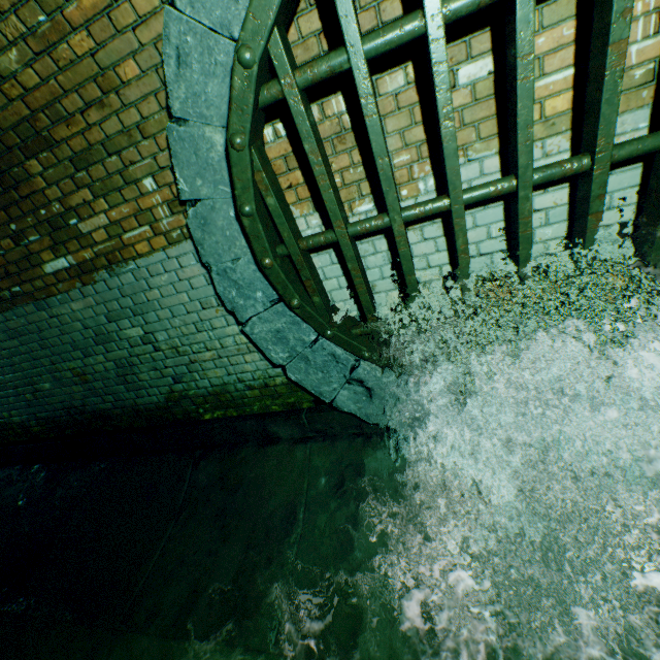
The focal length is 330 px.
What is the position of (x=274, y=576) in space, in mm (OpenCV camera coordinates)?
(-382, 1710, 2285)

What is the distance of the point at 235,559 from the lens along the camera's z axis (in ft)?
8.13

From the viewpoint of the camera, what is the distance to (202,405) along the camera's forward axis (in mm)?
3268

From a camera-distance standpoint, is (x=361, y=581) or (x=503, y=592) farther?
(x=361, y=581)

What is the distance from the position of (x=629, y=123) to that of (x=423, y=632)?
286 centimetres

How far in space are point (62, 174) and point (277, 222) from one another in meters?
1.80

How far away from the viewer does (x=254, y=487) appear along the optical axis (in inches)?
113

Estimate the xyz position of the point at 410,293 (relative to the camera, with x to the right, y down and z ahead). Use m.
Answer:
(0.49, -0.22, 2.00)

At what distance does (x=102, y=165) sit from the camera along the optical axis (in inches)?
89.7

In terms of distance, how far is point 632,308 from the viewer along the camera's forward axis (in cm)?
191

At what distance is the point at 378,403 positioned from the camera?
2.42 metres

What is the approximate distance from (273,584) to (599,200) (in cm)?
294

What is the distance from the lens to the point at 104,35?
71.0 inches

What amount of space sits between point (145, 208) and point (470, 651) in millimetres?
3313

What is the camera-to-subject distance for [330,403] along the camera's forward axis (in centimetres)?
291

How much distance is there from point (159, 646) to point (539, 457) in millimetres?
2892

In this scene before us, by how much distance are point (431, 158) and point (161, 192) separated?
181 cm

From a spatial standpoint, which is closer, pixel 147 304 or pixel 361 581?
pixel 361 581

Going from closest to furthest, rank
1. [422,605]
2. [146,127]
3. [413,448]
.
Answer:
[422,605] → [146,127] → [413,448]

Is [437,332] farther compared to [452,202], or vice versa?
[437,332]

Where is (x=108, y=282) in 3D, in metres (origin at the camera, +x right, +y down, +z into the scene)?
(-1.87, -0.41, 2.80)

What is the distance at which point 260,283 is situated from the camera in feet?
7.16

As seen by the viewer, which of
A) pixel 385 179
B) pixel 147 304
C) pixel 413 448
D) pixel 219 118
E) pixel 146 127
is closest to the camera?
pixel 385 179
